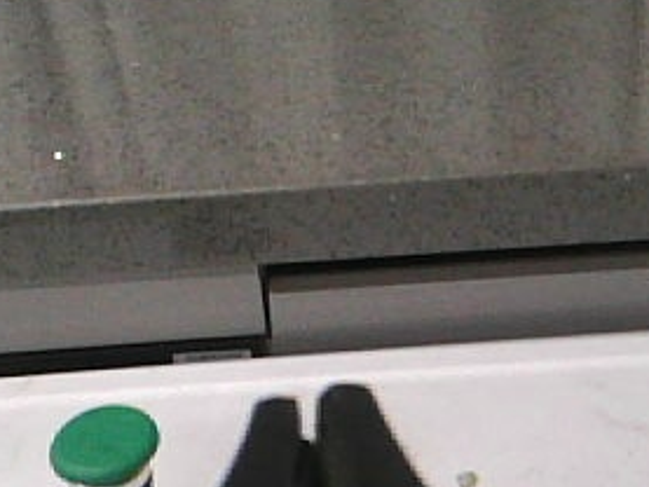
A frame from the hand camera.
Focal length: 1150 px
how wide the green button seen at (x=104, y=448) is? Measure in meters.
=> About 0.037 m.
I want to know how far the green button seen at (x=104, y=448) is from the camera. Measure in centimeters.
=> About 40.1 cm.
